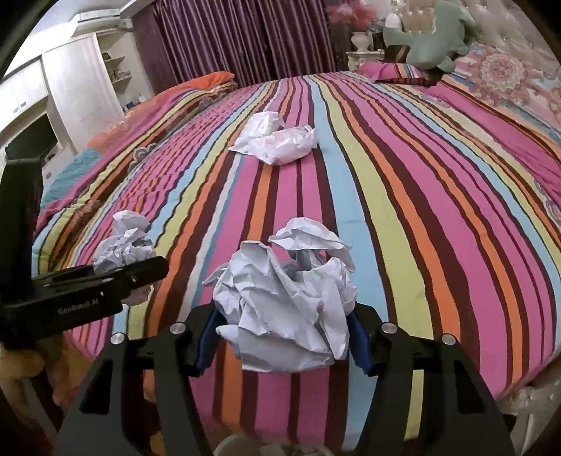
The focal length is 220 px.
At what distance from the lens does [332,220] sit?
8.77 inches

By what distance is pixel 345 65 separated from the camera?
1.935 m

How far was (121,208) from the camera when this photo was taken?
1.252ft

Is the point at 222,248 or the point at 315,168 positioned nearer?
the point at 222,248

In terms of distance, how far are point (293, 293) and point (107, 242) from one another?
15.3cm

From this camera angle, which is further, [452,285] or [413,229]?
[413,229]

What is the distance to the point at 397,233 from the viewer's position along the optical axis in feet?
0.629

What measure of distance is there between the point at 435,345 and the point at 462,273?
0.428ft

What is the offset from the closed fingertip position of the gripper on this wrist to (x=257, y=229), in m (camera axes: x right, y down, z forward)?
(-0.030, -0.038, 0.108)

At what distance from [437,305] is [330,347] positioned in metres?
0.122

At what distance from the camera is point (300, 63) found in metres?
2.052

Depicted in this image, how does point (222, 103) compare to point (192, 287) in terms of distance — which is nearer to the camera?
point (192, 287)

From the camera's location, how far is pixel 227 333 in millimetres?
79

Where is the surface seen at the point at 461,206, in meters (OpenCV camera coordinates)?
(0.213, -0.029, 0.192)

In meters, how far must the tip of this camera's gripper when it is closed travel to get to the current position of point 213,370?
0.099

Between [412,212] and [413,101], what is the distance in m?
0.525

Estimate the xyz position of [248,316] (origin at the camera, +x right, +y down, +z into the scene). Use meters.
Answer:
(-0.014, 0.034, 0.080)

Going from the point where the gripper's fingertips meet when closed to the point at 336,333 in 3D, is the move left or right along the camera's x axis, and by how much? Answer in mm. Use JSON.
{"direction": "right", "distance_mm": 20}

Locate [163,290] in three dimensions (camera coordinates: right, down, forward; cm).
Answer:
(-13.4, 6.6, 20.5)

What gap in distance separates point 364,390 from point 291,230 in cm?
12.5

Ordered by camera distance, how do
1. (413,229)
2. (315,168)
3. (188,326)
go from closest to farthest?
(188,326) → (413,229) → (315,168)

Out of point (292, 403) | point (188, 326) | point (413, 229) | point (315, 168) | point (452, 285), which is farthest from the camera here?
point (315, 168)

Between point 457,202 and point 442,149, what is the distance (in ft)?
0.482

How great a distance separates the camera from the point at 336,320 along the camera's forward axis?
0.079 metres

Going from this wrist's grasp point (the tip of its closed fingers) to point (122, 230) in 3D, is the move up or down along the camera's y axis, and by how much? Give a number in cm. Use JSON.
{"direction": "up", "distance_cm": 3.7}

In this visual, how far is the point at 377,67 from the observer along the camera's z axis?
0.730 metres

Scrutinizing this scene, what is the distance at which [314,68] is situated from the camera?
209.3 cm
